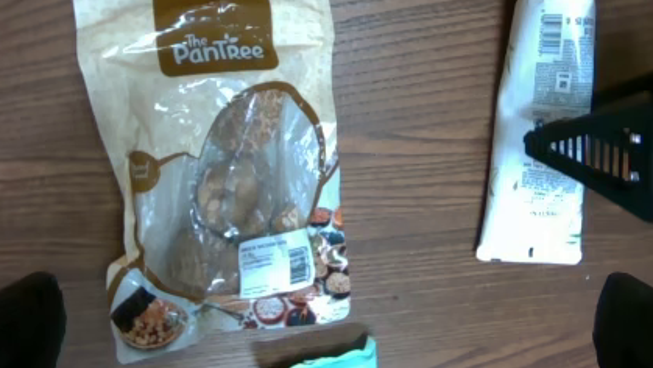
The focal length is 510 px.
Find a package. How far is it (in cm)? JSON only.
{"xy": [206, 46], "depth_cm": 29.6}
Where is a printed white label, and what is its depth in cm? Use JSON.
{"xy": [276, 256], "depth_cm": 31.5}
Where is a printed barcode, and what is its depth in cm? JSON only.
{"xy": [549, 19], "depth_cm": 32.9}
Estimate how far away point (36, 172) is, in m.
0.307
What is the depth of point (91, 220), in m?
0.314
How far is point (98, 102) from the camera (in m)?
0.283
